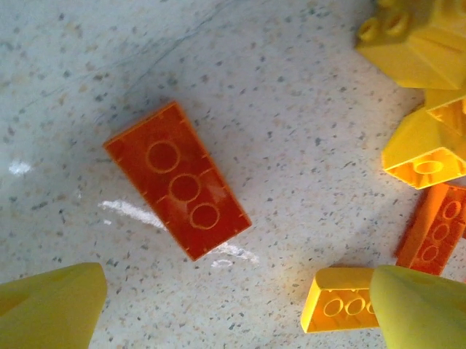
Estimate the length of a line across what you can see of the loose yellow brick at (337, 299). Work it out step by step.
True span ≈ 3.7 cm
Opposite edges: (335, 267), (340, 330)
Apparent span = sqrt((340 - 335)^2 + (330 - 267)^2) = 63 px
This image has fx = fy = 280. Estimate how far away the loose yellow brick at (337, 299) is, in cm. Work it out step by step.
Depth = focal length * true span / apparent span = 280 * 3.7 / 63 = 16.4 cm
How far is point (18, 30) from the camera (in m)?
0.10
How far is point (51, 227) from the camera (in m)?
0.13
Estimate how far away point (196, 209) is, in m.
0.12
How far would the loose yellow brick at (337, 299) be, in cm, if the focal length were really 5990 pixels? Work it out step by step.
Depth = focal length * true span / apparent span = 5990 * 3.7 / 63 = 351.8 cm
